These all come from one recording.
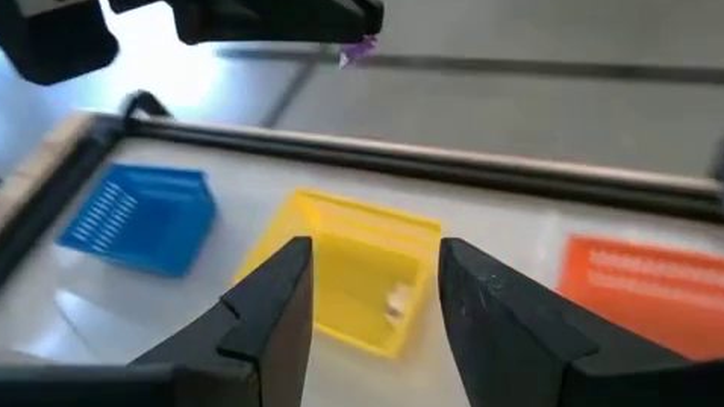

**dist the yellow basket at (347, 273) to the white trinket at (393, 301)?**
5.8cm

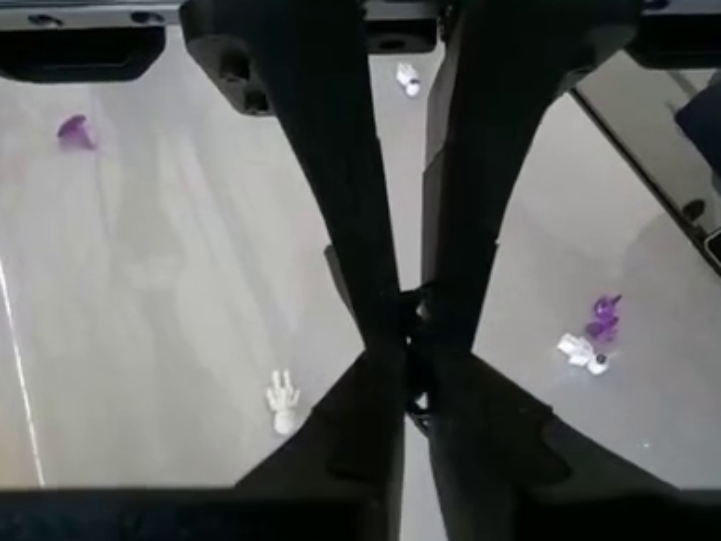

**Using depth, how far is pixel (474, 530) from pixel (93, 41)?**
11.7cm

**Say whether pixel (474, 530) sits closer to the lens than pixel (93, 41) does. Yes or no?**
yes

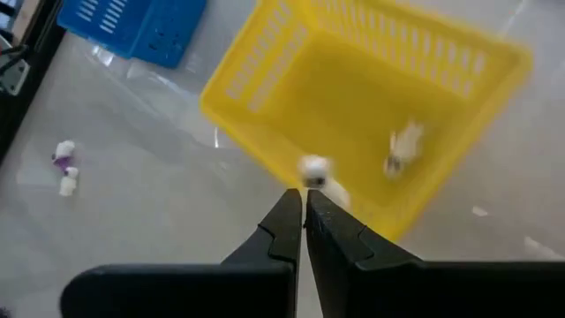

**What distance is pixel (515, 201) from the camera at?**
16.0cm

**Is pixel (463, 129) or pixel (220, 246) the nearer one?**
pixel (463, 129)

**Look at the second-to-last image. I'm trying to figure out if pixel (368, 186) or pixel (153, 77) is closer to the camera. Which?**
pixel (368, 186)

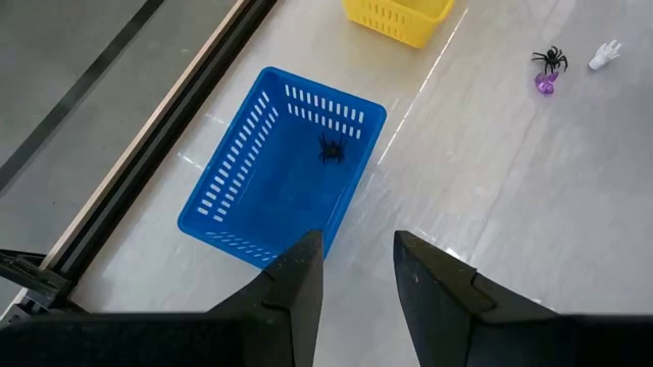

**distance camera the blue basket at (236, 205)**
30.2cm

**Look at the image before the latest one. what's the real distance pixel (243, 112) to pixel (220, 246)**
11.3cm

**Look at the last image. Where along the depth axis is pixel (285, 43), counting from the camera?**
35.8cm

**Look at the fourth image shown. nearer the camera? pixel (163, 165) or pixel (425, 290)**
pixel (425, 290)

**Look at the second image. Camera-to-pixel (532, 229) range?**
47.0cm

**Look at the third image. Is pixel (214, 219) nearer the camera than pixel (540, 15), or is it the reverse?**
pixel (540, 15)

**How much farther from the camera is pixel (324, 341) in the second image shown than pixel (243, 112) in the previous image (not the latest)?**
15.2cm

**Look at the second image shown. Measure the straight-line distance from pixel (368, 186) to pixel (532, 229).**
38.8cm

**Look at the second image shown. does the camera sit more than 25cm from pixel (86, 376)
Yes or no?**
yes

